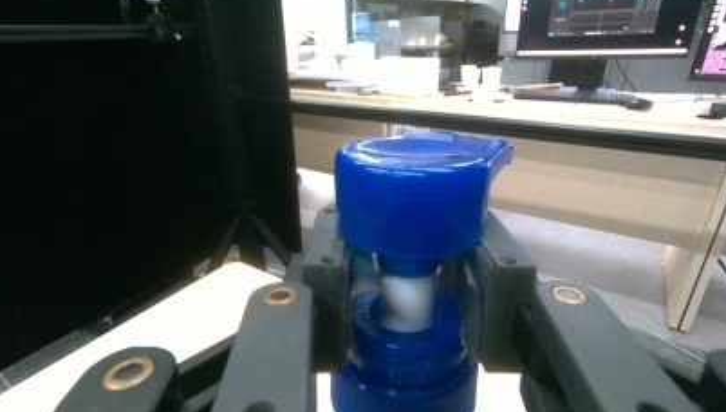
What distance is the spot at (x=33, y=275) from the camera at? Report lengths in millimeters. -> 1132 millimeters
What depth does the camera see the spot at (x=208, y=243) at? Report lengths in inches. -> 62.8 inches
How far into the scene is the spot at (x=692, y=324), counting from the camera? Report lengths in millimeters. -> 1409 millimeters
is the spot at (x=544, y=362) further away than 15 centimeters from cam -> No
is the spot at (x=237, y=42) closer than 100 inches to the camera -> Yes
